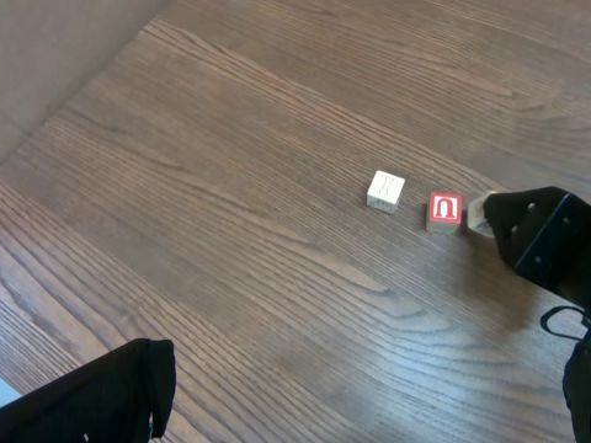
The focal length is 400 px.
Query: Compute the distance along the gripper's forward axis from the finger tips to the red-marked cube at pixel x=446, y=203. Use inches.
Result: about 11.3 in
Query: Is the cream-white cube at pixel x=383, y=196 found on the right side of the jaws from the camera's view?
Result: yep
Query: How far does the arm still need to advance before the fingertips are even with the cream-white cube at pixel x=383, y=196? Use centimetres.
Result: about 29.7 cm
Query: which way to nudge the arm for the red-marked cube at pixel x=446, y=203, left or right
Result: right
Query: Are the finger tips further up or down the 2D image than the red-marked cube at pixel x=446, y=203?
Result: down
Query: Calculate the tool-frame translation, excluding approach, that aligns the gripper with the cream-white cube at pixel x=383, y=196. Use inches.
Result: 1.1 in to the right / 3.1 in down
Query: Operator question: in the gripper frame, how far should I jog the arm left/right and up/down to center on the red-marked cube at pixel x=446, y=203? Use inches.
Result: 3.5 in to the right / 3.3 in down
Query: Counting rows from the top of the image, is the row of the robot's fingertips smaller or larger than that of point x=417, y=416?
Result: smaller
